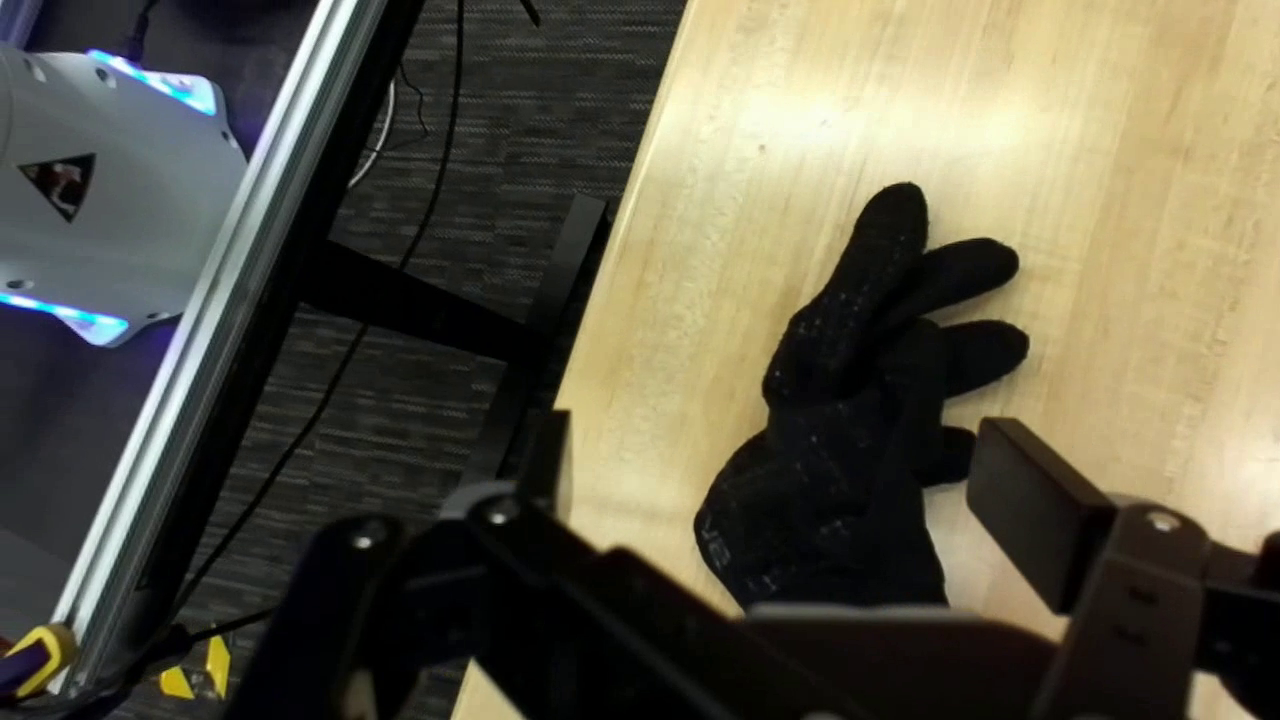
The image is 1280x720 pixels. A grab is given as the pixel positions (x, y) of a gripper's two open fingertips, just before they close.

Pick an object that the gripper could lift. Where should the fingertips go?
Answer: [[765, 328], [976, 438]]

